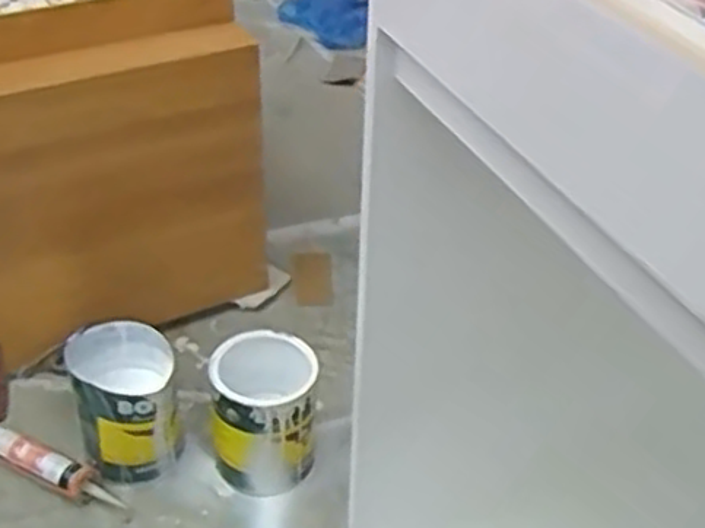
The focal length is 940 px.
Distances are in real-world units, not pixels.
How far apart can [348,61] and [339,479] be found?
4.681ft

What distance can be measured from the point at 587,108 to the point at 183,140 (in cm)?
109.2

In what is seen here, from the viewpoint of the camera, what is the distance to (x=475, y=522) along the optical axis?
1.19 metres

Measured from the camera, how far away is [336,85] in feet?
8.27

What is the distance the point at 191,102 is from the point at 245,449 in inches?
22.49

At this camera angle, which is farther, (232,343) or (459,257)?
(232,343)

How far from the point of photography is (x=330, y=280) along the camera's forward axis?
1884 mm

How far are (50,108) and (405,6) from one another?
882 mm

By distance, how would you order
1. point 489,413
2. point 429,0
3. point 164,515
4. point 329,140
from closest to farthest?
point 429,0 → point 489,413 → point 164,515 → point 329,140

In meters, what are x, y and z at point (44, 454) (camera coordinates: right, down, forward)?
(-0.479, 0.296, 1.462)

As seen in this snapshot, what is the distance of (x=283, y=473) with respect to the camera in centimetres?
143.7

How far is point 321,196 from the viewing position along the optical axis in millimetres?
2435

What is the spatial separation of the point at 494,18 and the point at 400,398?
24.40 inches

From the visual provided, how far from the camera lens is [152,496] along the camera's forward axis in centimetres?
144.3

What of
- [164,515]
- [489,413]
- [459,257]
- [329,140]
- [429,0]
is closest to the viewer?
[429,0]

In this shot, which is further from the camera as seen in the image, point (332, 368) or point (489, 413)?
point (332, 368)

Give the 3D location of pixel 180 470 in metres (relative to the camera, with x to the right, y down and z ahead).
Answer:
(-0.272, 0.326, 1.481)

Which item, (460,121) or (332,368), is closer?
(460,121)

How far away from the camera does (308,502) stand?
143.8cm

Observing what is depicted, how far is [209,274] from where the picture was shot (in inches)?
64.12

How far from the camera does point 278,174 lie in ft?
8.07

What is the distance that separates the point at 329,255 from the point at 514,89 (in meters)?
1.30

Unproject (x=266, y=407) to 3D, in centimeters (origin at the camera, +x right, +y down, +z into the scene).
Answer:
(-12.5, 20.8, 135.8)
